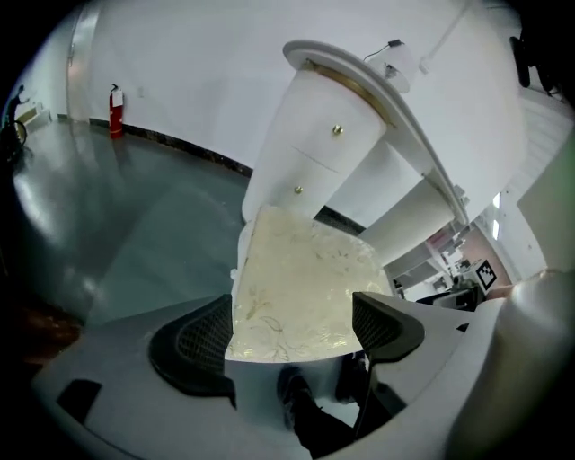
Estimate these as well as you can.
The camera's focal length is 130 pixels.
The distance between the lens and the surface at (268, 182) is 18 in.
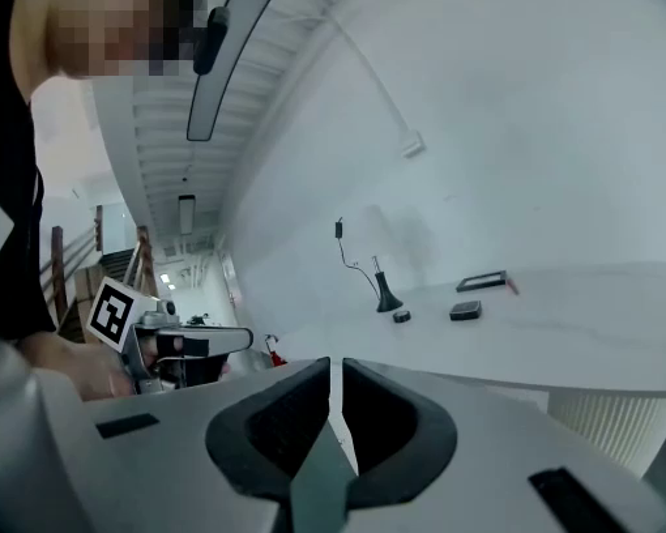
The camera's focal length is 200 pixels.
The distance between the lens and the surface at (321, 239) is 48 in.
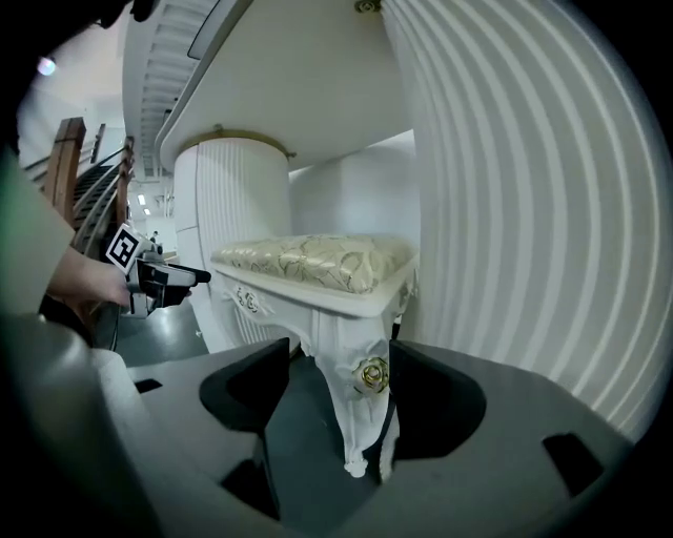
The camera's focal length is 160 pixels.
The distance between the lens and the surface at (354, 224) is 23 in.
